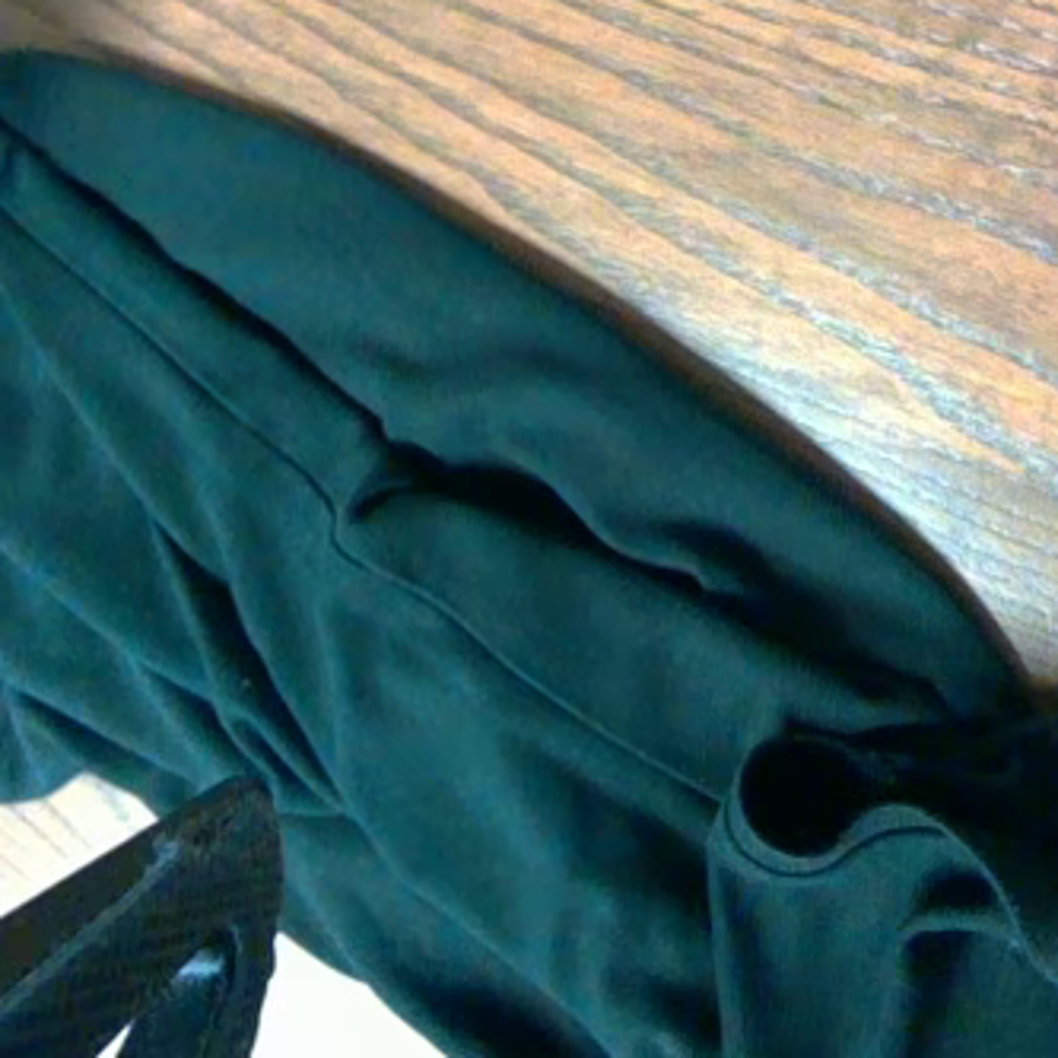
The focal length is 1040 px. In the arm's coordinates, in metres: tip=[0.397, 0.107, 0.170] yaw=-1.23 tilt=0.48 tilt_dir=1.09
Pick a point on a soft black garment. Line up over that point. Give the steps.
Soft black garment: at (351, 544)
Going straight down, the gripper lands at: (917, 563)
Error right in the image ~ -0.154 m
Error up in the image ~ -0.001 m
Image right, in the arm's axes = (cos(yaw), sin(yaw)) = (cos(-1.23), sin(-1.23)) = (0.334, -0.942)
Image up, in the arm's axes = (-sin(yaw), cos(yaw)) = (0.942, 0.334)
Move = error right * image right + error up * image up = -0.154 * (0.334, -0.942) + (-0.001) * (0.942, 0.334) = (-0.052, 0.145) m
Goal = tip + move = (0.397, 0.107) + (-0.052, 0.145) = (0.345, 0.252) m
Length of the move = sqrt((-0.052)**2 + 0.145**2) = 0.154 m
Lined up to begin with (within 0.02 m)? 0.154 >= 0.02, so no
